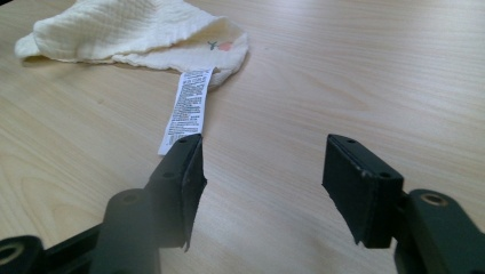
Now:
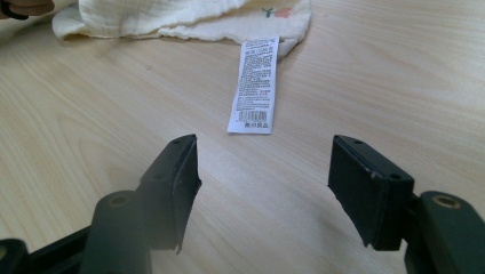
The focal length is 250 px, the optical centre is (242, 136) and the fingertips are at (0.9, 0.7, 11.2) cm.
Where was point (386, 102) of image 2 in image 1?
[315, 123]
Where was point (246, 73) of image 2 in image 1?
[181, 100]
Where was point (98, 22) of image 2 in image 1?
[53, 46]
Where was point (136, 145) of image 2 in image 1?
[84, 179]
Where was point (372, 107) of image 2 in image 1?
[303, 128]
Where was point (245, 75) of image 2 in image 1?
[179, 102]
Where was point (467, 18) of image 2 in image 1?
[387, 51]
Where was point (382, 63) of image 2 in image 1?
[311, 89]
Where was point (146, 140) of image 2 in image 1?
[95, 173]
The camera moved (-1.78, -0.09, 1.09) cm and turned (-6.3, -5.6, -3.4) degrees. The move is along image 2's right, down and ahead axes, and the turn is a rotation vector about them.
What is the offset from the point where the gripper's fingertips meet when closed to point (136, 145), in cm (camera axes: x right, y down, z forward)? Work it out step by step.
Match in image 1: (84, 179)
Lens distortion: small, but the parallax is too slight for a reliable depth
Depth by eye ≈ 16.9 cm
Right of the camera = (x − centre x) × depth / focal length = (136 − 242) × 16.9 / 250 = -7.2 cm
Down from the camera = (y − centre y) × depth / focal length = (145 − 136) × 16.9 / 250 = 0.6 cm
From the fingertips = (right, down, depth) − fingertips = (-7.2, 0.6, 16.9) − (0.9, 0.7, 11.2) = (-8.1, -0.1, 5.7) cm
Between the fingers? no
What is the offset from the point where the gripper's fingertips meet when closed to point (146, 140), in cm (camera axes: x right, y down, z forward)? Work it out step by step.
Match in image 1: (95, 173)
Lens distortion: small, but the parallax is too slight for a reliable depth
Depth by eye ≈ 16.9 cm
Right of the camera = (x − centre x) × depth / focal length = (146 − 242) × 16.9 / 250 = -6.5 cm
Down from the camera = (y − centre y) × depth / focal length = (140 − 136) × 16.9 / 250 = 0.3 cm
From the fingertips = (right, down, depth) − fingertips = (-6.5, 0.3, 16.9) − (0.9, 0.7, 11.2) = (-7.4, -0.4, 5.7) cm
Between the fingers? no
